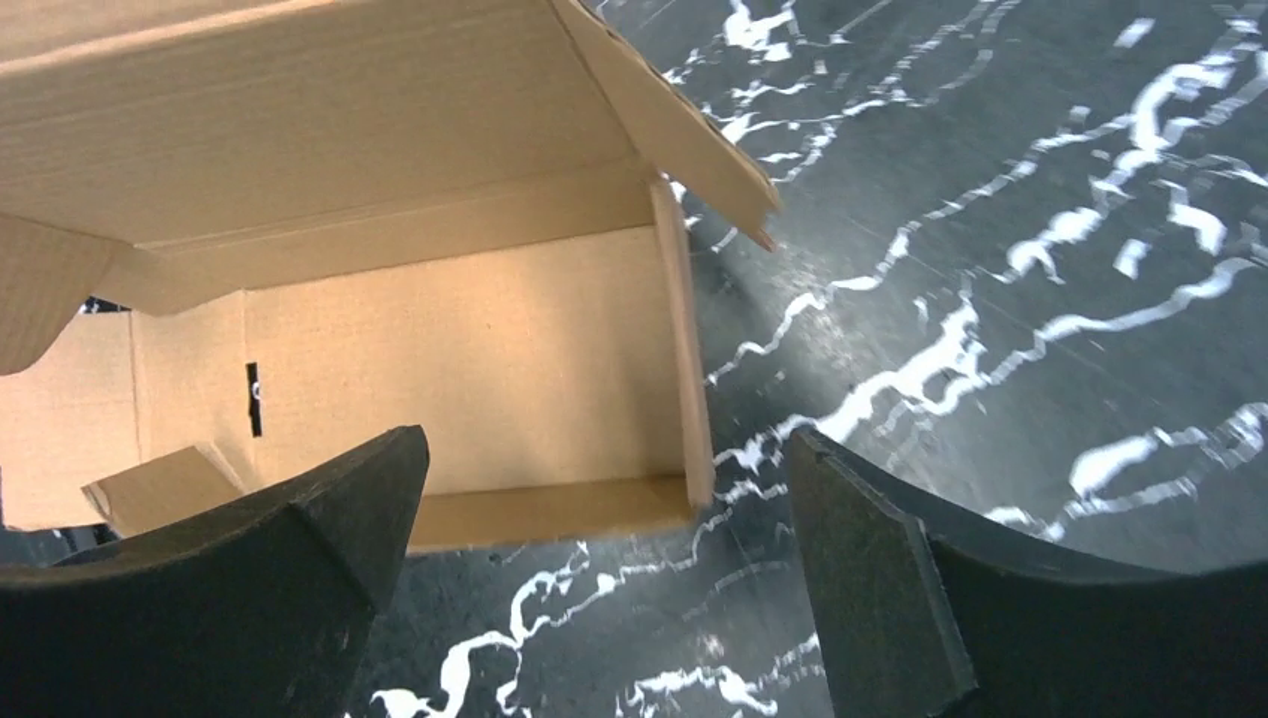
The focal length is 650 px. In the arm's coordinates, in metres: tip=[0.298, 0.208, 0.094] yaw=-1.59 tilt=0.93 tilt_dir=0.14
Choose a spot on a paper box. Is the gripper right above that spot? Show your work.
Paper box: at (346, 180)
Spot straight below the gripper: (655, 424)
Gap right in the image ≈ -0.067 m
Gap up in the image ≈ 0.066 m
Image right, in the arm's axes = (cos(yaw), sin(yaw)) = (cos(-1.59), sin(-1.59)) = (-0.019, -1.000)
Image up, in the arm's axes = (-sin(yaw), cos(yaw)) = (1.000, -0.019)
Move = gap right * image right + gap up * image up = -0.067 * (-0.019, -1.000) + 0.066 * (1.000, -0.019) = (0.067, 0.066) m
Target = tip + move = (0.298, 0.208) + (0.067, 0.066) = (0.365, 0.274) m
Distance to move = sqrt(0.067^2 + 0.066^2) = 0.094 m
Lined up (within 0.02 m)? 0.094 >= 0.02, so no
